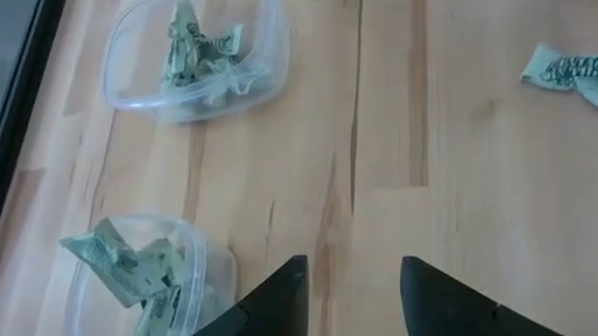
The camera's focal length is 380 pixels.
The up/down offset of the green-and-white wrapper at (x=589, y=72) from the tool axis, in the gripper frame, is 54mm up.
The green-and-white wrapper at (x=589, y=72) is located 172mm from the end effector's fingertips.
